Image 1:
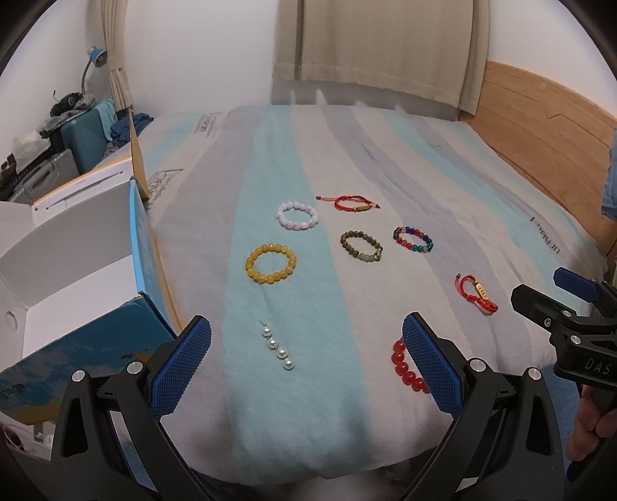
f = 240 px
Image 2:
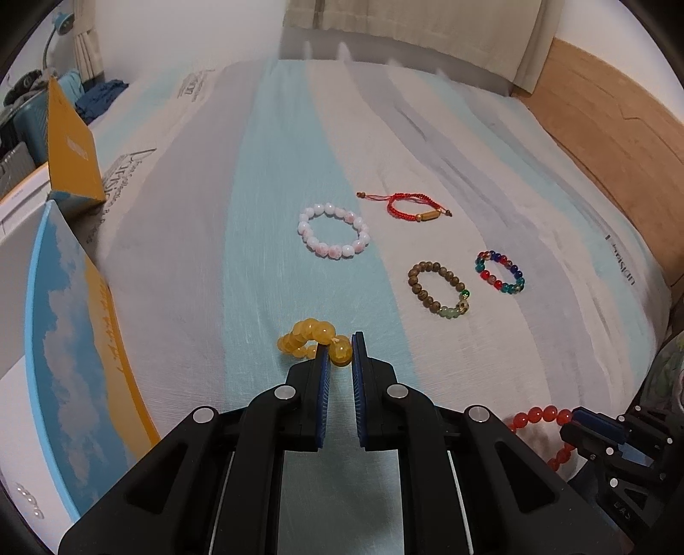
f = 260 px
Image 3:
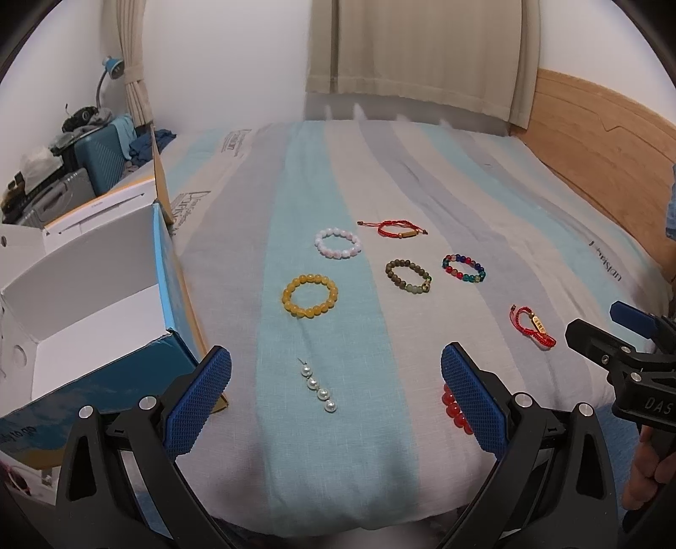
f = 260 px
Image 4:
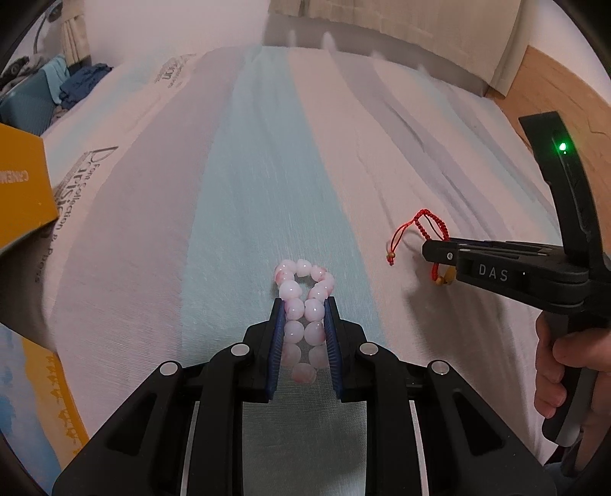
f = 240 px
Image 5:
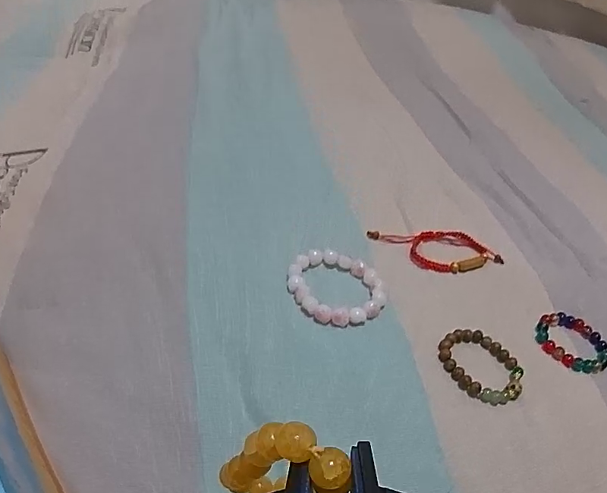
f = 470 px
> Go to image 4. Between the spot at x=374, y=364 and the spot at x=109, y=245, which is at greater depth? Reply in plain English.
In terms of distance to the camera, between the spot at x=374, y=364 and the spot at x=109, y=245 the larger belongs to the spot at x=109, y=245.
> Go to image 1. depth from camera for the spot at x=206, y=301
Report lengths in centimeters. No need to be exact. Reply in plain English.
The camera is separated from the spot at x=206, y=301 by 26 centimetres.
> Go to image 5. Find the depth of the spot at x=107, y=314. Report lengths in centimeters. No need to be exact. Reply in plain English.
The spot at x=107, y=314 has a depth from the camera of 31 centimetres.
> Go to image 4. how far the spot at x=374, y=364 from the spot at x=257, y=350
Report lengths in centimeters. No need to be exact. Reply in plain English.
The actual distance between the spot at x=374, y=364 and the spot at x=257, y=350 is close to 4 centimetres.
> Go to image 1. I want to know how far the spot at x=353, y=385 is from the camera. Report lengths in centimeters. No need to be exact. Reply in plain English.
The spot at x=353, y=385 sits 20 centimetres from the camera.
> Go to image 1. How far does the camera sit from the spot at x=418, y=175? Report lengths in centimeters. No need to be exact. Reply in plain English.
The depth of the spot at x=418, y=175 is 58 centimetres.
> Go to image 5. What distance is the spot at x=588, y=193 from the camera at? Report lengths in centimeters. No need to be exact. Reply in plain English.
The image puts the spot at x=588, y=193 at a depth of 53 centimetres.
